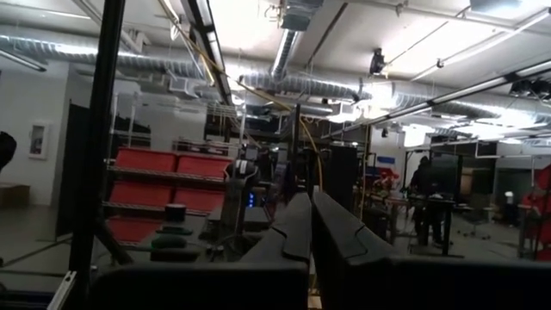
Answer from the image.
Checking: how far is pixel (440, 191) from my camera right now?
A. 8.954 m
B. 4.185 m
B
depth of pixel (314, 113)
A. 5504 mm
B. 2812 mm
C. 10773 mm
A
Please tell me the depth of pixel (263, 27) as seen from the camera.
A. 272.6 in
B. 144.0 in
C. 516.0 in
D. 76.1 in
B
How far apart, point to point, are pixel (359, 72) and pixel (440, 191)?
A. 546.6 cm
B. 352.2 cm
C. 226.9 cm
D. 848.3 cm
C
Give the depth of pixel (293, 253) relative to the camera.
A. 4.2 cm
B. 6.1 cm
B
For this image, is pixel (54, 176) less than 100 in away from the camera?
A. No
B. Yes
A
